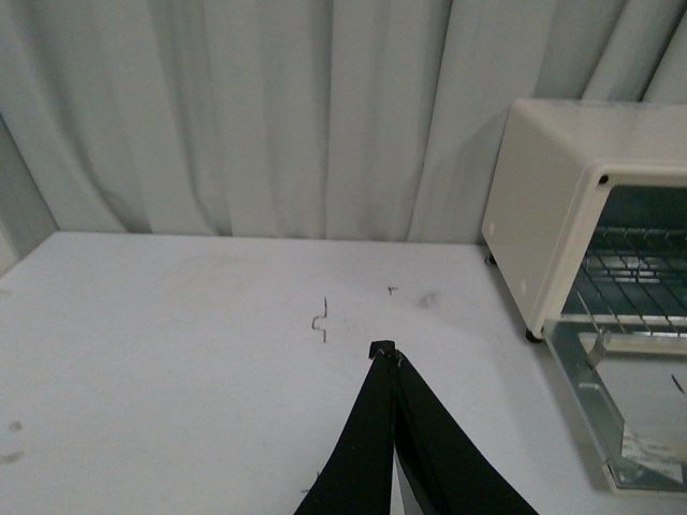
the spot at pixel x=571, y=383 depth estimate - 0.346 metres
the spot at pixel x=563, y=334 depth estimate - 0.392 metres
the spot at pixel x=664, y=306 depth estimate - 0.438 metres
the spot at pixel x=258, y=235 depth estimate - 0.605 metres
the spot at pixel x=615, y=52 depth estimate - 0.450 metres
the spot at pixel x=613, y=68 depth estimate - 0.460 metres
